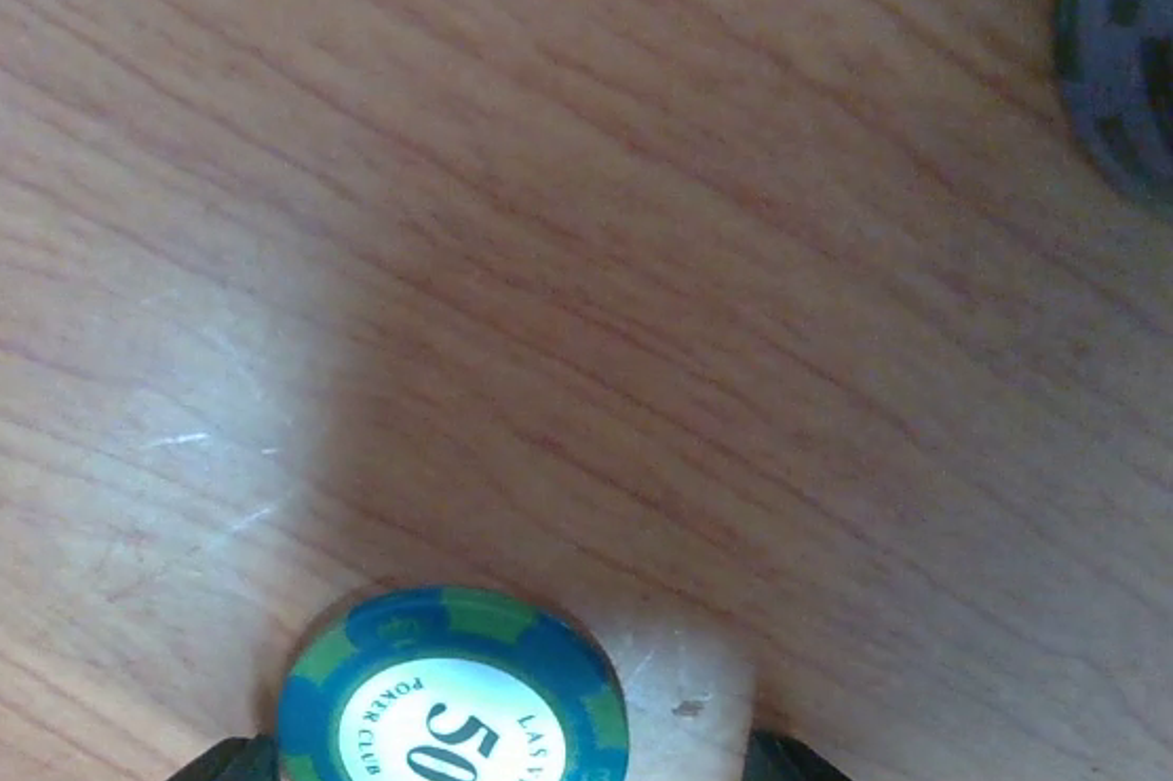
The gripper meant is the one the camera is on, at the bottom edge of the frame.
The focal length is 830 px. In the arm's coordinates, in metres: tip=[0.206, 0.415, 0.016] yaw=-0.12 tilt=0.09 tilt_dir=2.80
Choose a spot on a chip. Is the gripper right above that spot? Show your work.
Chip: at (452, 729)
Spot straight below the gripper: (508, 779)
Error right in the image ≈ -0.006 m
Error up in the image ≈ 0.007 m
Image right, in the arm's axes = (cos(yaw), sin(yaw)) = (cos(-0.12), sin(-0.12)) = (0.993, -0.120)
Image up, in the arm's axes = (-sin(yaw), cos(yaw)) = (0.120, 0.993)
Move = error right · image right + error up · image up = -0.006 · (0.993, -0.120) + 0.007 · (0.120, 0.993) = (-0.005, 0.008) m
Target = tip + move = (0.206, 0.415) + (-0.005, 0.008) = (0.201, 0.423) m
Length of the move = √((-0.005)² + 0.008²) = 0.009 m
Lined up (within 0.02 m)? 0.009 < 0.02, so yes
